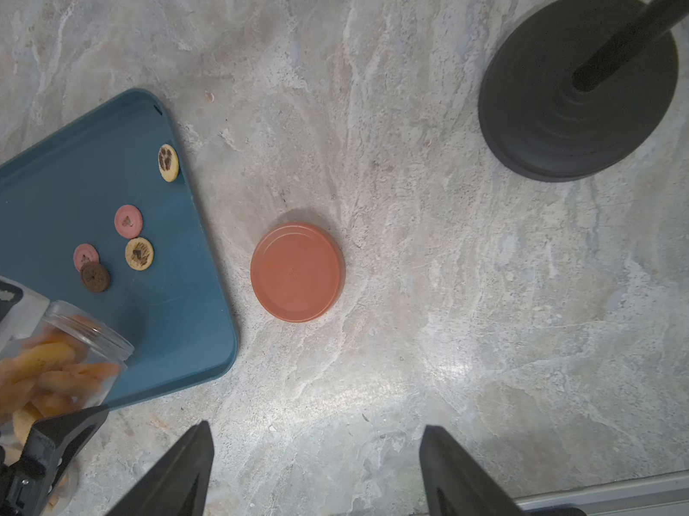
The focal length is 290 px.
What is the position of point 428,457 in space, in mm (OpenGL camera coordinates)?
(26, -60, -93)

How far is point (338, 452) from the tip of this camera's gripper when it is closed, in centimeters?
21.1

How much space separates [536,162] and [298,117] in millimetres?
191

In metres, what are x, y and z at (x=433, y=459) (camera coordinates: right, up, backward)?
(0.027, -0.057, -0.088)

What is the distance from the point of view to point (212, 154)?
269mm

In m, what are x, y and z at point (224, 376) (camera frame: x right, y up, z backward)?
(-0.122, -0.112, -0.276)

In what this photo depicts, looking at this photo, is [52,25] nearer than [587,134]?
No

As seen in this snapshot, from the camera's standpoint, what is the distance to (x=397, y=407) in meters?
0.260

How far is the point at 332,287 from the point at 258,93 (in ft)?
0.580

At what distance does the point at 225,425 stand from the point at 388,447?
163 millimetres

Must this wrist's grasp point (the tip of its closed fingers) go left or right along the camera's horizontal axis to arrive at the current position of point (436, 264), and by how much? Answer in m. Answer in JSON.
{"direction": "right", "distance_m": 0.085}

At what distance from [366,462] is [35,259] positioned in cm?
40.6

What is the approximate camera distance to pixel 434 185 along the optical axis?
0.251 meters

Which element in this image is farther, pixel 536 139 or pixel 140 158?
pixel 140 158

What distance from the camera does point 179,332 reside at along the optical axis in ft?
0.903

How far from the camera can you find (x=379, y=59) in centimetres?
25.2

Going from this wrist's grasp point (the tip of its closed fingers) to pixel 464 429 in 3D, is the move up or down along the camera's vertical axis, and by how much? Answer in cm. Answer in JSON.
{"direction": "down", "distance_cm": 8.3}

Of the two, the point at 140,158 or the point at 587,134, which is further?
the point at 140,158

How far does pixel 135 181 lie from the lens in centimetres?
27.4

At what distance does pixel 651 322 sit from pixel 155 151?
43.9 cm

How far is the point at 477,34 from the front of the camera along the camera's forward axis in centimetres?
24.5

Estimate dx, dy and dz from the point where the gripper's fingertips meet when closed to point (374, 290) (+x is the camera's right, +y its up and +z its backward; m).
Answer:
(0.034, 0.028, -0.167)

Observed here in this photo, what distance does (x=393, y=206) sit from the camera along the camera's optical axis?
10.04 inches

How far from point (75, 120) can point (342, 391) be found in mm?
365

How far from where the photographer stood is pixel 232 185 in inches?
10.55
